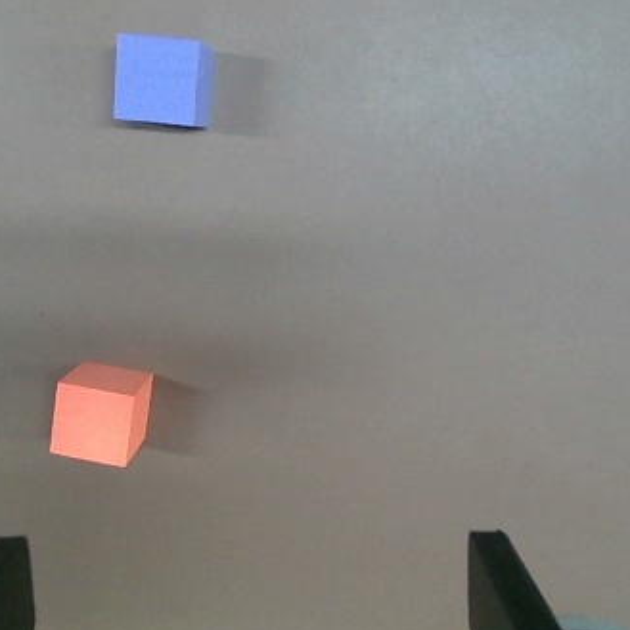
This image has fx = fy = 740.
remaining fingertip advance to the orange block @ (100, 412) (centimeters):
40.7
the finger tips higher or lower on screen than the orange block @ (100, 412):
lower
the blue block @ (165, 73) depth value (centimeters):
52.5
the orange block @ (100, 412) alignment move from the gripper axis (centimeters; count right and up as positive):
-14.1, -9.4
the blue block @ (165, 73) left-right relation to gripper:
left
